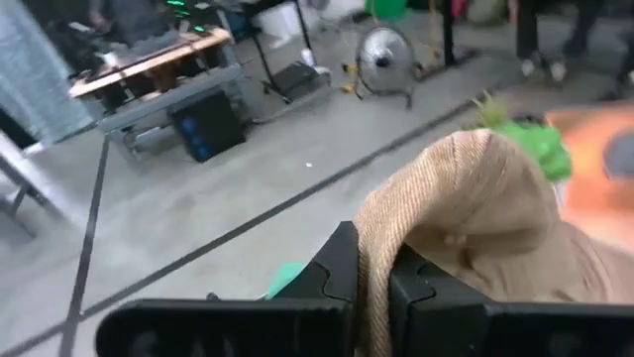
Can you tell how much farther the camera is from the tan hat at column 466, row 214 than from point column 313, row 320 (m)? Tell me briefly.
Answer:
About 0.07 meters.
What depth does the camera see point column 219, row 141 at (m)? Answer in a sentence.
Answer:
I'd estimate 2.74 meters.
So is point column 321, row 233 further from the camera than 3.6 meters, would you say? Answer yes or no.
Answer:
no
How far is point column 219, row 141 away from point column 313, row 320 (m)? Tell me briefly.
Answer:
Roughly 2.86 meters in a straight line.
